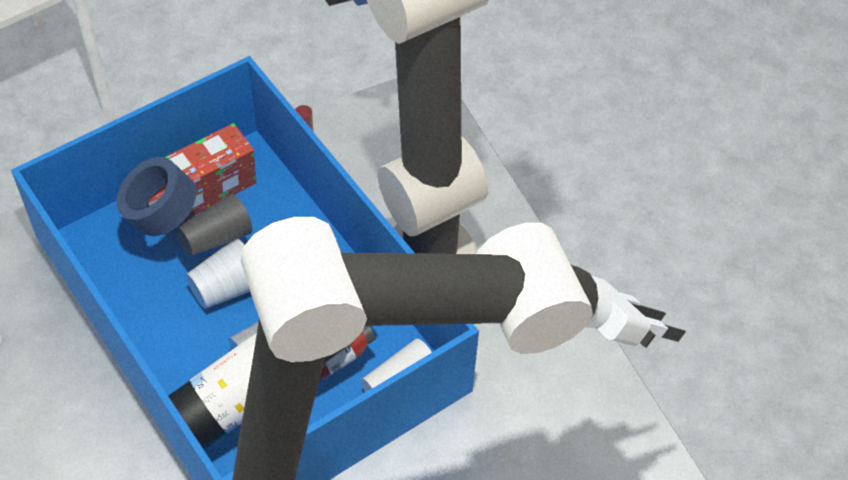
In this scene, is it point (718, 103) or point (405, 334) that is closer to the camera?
point (405, 334)

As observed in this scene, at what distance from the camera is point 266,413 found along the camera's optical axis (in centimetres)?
132.2

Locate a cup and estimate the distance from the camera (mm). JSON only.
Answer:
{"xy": [215, 226], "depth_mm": 1934}

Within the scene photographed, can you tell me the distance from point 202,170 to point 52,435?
1.477 feet

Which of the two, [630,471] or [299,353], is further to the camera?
[630,471]

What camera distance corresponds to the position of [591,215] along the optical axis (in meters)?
3.209

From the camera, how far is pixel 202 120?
2.088 m

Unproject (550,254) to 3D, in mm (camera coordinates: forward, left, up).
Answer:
(1314, -125, -14)

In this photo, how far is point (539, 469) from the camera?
1856 millimetres

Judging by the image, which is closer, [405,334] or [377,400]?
[377,400]

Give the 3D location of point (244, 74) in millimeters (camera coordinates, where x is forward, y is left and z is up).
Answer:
(2070, 279, 257)

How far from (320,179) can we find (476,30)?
63.91 inches

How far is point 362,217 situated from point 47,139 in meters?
1.620

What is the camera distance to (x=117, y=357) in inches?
75.10

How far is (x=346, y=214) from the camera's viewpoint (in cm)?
199.9

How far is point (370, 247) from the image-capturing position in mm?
1977

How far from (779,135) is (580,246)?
633 mm

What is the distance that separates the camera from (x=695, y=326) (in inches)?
119.55
